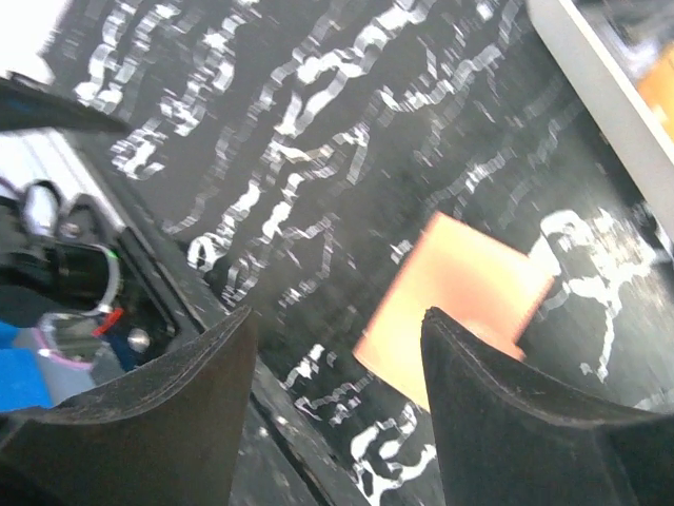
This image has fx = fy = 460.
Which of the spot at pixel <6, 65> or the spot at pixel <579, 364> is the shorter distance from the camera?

The spot at pixel <579, 364>

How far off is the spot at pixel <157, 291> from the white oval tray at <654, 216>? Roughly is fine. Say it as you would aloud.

Thirty-seven centimetres

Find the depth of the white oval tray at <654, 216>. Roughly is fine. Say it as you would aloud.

Twenty-four centimetres

